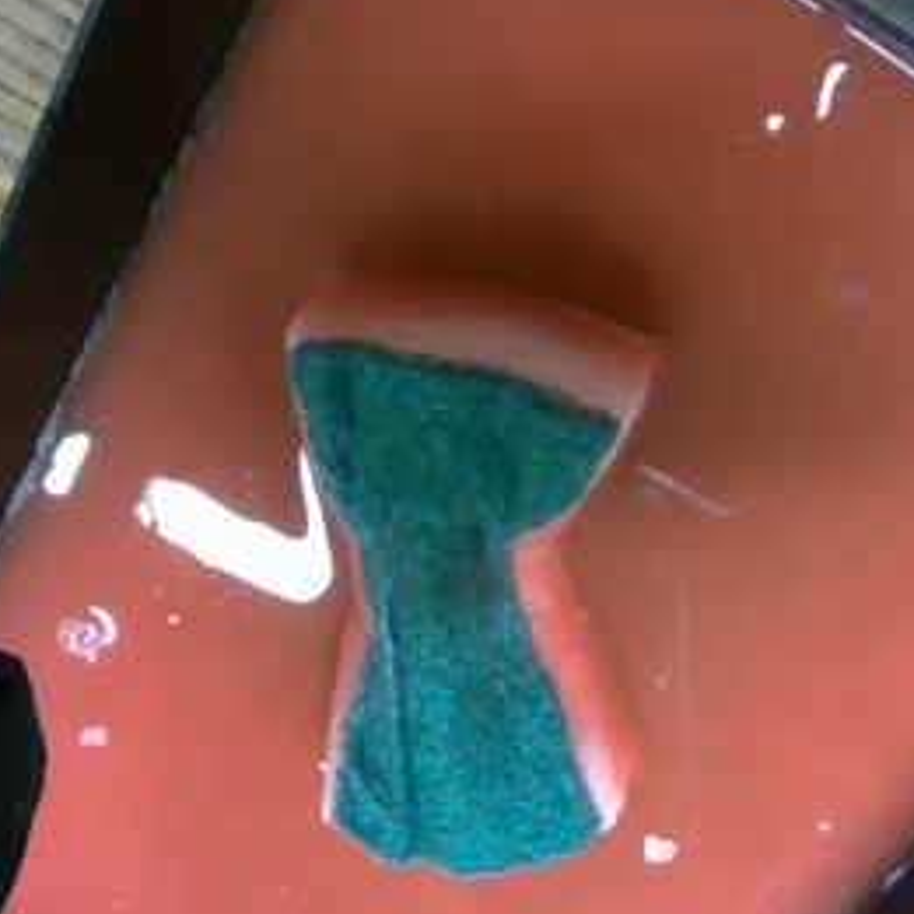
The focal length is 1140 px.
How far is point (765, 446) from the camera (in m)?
0.189
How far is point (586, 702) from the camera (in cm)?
18.7
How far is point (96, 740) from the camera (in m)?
0.217
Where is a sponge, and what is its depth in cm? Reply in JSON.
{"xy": [467, 386], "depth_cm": 15.9}
